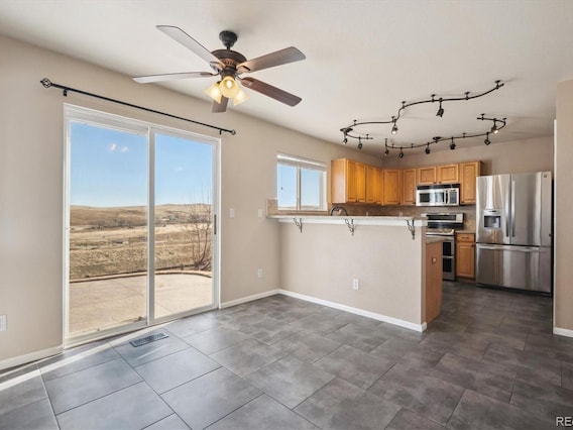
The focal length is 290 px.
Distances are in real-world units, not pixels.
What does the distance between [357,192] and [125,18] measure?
4587mm

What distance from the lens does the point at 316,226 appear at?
4.11 m

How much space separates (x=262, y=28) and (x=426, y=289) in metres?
2.94

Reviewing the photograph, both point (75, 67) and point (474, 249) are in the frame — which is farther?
point (474, 249)

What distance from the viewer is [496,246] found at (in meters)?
4.78

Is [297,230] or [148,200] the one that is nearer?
[148,200]

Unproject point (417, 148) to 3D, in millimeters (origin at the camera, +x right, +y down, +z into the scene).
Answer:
(2743, -1383, 6035)

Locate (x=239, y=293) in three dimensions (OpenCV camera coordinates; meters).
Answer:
(-0.64, 1.08, 4.09)

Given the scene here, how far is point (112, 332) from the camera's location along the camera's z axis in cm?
305

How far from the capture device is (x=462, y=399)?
189 centimetres

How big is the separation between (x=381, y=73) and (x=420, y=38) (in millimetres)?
605

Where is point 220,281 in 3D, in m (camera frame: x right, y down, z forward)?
(-0.85, 0.86, 3.87)

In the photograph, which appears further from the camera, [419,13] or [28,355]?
[28,355]

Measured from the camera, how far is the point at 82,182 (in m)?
2.91

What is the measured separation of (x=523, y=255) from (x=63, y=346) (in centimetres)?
606

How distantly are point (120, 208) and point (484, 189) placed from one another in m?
5.46

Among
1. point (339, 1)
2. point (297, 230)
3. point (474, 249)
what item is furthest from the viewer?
point (474, 249)

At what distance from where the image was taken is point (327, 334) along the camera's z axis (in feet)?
9.81

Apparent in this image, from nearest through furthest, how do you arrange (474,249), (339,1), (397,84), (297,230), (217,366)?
(339,1)
(217,366)
(397,84)
(297,230)
(474,249)

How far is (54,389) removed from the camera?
214 cm

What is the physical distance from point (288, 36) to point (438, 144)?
14.8ft

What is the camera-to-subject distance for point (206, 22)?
2.15 m

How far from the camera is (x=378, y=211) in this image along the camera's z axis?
7096 mm
